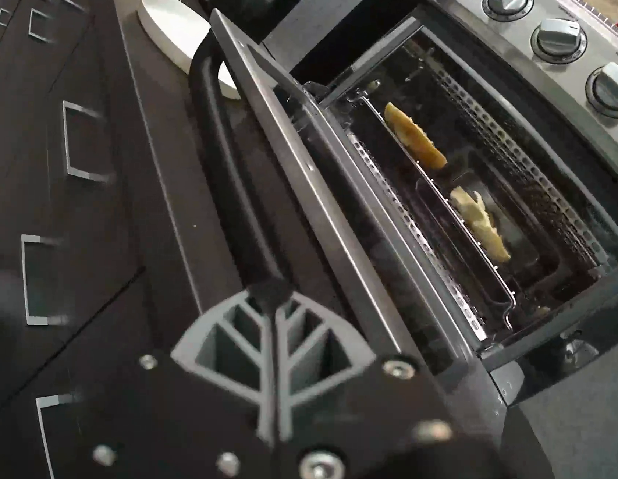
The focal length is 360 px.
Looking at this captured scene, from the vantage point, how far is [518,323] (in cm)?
31.4

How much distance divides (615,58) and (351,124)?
0.270 m

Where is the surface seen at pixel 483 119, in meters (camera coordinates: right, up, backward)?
(0.177, 0.117, -0.348)

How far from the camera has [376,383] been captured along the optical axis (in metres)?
0.075

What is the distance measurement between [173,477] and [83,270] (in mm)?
299

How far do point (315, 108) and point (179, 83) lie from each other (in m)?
0.169

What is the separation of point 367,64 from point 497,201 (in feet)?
0.729

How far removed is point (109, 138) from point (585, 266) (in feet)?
1.418

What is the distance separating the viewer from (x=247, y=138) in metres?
0.267

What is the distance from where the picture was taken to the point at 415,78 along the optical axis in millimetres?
390

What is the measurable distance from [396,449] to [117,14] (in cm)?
42.0

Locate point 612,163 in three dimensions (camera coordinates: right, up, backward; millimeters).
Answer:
(250, 56, -269)

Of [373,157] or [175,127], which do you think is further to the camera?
[373,157]

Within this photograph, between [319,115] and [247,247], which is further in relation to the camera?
[319,115]

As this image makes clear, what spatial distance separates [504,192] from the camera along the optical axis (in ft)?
1.103

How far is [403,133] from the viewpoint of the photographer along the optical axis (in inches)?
15.03

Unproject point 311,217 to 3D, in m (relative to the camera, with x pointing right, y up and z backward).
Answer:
(0.002, 0.012, -0.209)

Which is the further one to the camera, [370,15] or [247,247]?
[370,15]

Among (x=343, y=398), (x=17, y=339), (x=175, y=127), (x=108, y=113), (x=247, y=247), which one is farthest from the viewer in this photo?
(x=17, y=339)

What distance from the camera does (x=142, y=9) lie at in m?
0.323

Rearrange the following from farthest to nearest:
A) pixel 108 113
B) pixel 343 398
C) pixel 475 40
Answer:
pixel 475 40
pixel 108 113
pixel 343 398

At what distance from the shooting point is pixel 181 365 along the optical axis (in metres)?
0.076

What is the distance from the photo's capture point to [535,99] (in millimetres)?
314
